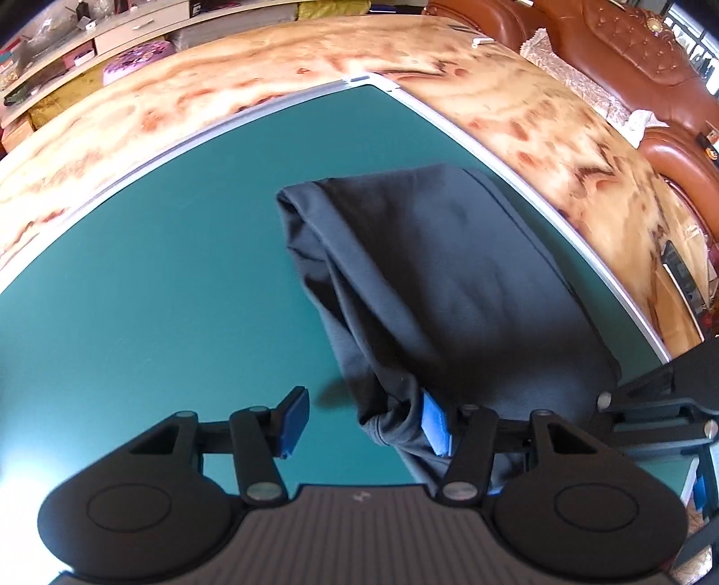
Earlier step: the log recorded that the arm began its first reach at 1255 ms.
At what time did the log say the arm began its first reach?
The log said the arm began its first reach at 1255 ms.
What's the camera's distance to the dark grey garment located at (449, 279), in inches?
7.5 inches
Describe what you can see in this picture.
A dark grey piece of fabric lies partly folded on a green surface with a pale edge, and a black gripper with blue-tipped fingers is at the bottom, with one finger touching the cloth. Around the green surface is a glossy tan and brown marbled tabletop. Brown leather seating is at the upper right, and a cluttered shelf is at the upper left.
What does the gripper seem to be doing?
It seems to be folding or straightening a dark piece of fabric.
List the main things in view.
Dark cloth, green surface, marbled tabletop, black gripper, brown leather seating, cluttered shelf
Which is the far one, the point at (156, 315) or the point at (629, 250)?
the point at (629, 250)
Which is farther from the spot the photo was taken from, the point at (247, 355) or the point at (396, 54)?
the point at (396, 54)
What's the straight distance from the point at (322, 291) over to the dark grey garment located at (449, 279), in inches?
2.9 inches
